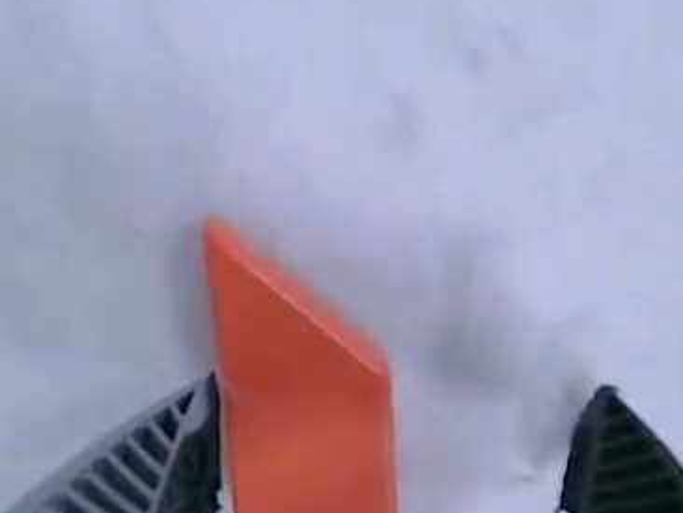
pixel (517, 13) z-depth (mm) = 119
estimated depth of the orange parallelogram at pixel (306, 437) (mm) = 126
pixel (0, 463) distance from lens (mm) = 134
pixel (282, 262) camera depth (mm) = 126
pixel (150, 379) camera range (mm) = 131
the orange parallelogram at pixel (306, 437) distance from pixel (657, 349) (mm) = 54
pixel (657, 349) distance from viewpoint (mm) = 132
